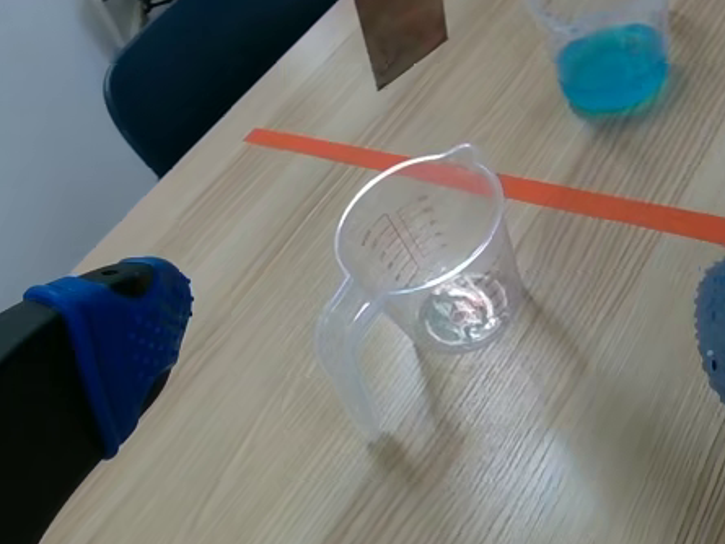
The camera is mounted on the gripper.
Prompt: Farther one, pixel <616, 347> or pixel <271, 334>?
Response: It would be pixel <271, 334>.

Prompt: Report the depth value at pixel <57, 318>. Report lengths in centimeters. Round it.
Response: That's 9 cm.

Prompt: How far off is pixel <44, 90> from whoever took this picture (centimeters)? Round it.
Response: It's 158 cm away.

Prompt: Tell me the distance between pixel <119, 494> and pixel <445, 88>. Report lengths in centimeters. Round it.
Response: Best guess: 40 cm.

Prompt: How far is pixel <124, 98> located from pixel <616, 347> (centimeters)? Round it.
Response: Close to 58 cm.

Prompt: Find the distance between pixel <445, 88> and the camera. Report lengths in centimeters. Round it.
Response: The depth is 55 cm.

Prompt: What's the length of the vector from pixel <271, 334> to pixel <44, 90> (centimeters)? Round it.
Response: I get 142 cm.

